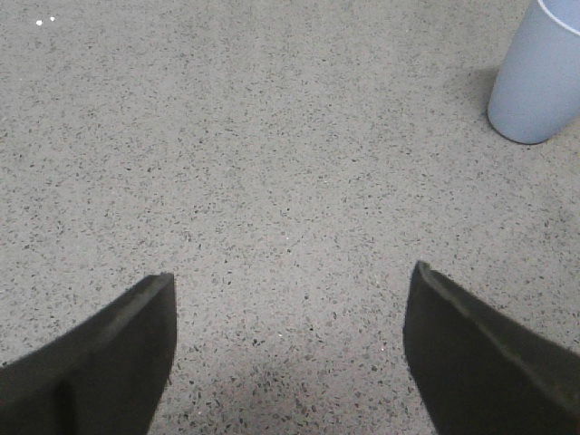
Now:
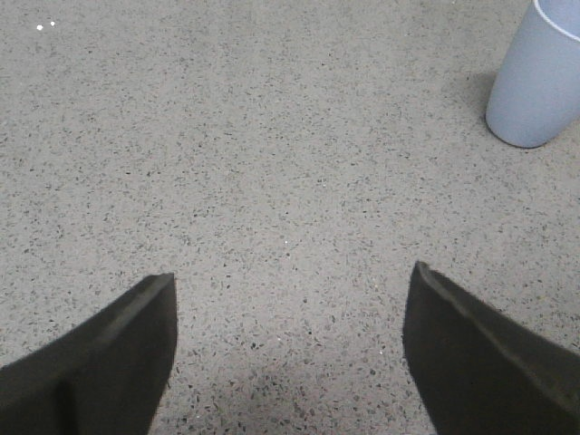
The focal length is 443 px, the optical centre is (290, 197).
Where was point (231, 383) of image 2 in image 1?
[232, 379]
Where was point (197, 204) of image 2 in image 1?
[197, 200]
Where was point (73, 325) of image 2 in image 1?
[74, 322]
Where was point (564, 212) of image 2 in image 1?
[565, 208]
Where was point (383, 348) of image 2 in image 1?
[385, 344]
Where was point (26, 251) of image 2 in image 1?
[27, 247]
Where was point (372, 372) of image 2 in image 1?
[374, 369]
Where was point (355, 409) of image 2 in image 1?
[357, 405]
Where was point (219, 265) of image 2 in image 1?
[220, 262]
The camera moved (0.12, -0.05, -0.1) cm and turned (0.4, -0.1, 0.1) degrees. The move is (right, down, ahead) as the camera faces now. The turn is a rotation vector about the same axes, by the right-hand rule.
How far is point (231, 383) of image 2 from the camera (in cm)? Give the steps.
In image 1: (232, 379)
Lens distortion: small
With the camera's turn undone = (232, 379) rotated by (-0.4, 0.1, -0.1) degrees = (233, 383)
Shift in x = 233 - 231 = 2 px, too small to triangulate
Depth ≈ 24.3 cm
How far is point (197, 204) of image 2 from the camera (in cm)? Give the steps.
In image 1: (197, 200)
Lens distortion: small
With the camera's turn undone = (197, 200) rotated by (-0.4, 0.1, -0.1) degrees = (198, 203)
Shift in x = 198 - 197 = 1 px, too small to triangulate
Depth ≈ 30.9 cm
